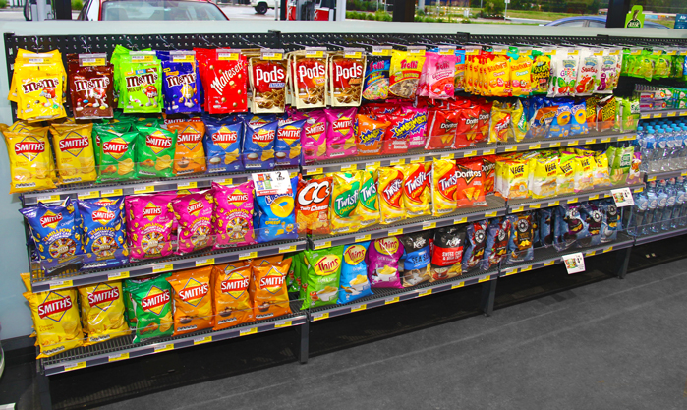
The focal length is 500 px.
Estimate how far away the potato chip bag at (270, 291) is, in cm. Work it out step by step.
Opposite edges: (270, 256), (270, 318)
Real span ≈ 36.1 cm
Apparent span = 318 - 256 = 62 px
Distance = focal length × real span / apparent span = 500 × 36.1 / 62 = 291.1 cm
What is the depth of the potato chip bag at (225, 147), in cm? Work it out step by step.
Opposite edges: (223, 117), (222, 171)
Real span ≈ 29.8 cm
Apparent span = √((223 - 222)² + (171 - 117)²) = 54 px
Distance = focal length × real span / apparent span = 500 × 29.8 / 54 = 275.9 cm
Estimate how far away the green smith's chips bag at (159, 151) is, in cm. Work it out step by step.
Opposite edges: (156, 126), (156, 177)
Real span ≈ 26.3 cm
Apparent span = 177 - 126 = 51 px
Distance = focal length × real span / apparent span = 500 × 26.3 / 51 = 257.8 cm
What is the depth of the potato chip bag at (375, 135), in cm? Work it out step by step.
Opposite edges: (372, 114), (372, 155)
Real span ≈ 25.9 cm
Apparent span = 155 - 114 = 41 px
Distance = focal length × real span / apparent span = 500 × 25.9 / 41 = 315.9 cm
